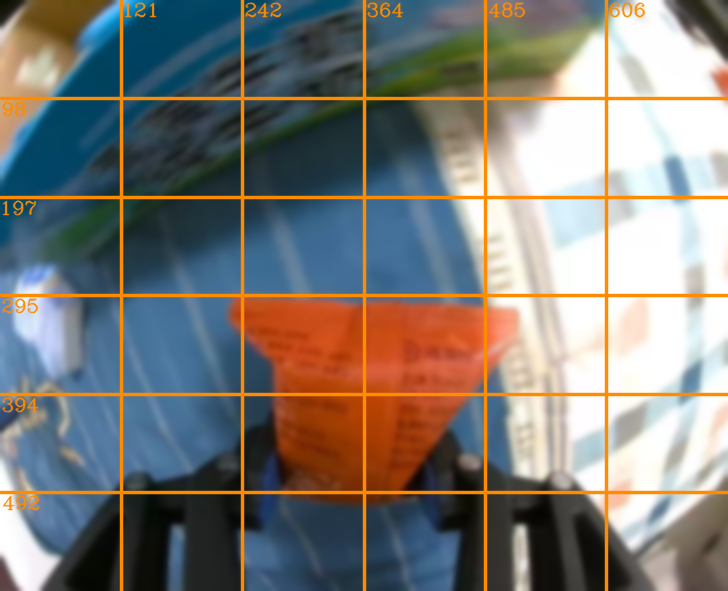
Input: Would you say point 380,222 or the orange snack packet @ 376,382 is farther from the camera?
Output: Of point 380,222 and the orange snack packet @ 376,382, the one with the larger depth is point 380,222.
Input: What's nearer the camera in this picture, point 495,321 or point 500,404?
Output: Out of point 495,321 and point 500,404, closest to the camera is point 495,321.
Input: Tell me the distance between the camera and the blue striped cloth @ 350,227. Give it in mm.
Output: The z-distance from the camera to the blue striped cloth @ 350,227 is 146 mm.
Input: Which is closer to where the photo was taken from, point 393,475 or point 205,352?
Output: Between point 393,475 and point 205,352, the one more in the foreground is point 393,475.
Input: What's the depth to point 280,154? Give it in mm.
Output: From the viewpoint of this photo, point 280,154 is 143 mm away.
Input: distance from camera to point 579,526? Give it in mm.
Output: Along the camera's viewing axis, point 579,526 is 47 mm out.
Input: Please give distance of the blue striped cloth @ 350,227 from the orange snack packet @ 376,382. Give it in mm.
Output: The real-world distance between the blue striped cloth @ 350,227 and the orange snack packet @ 376,382 is approximately 94 mm.
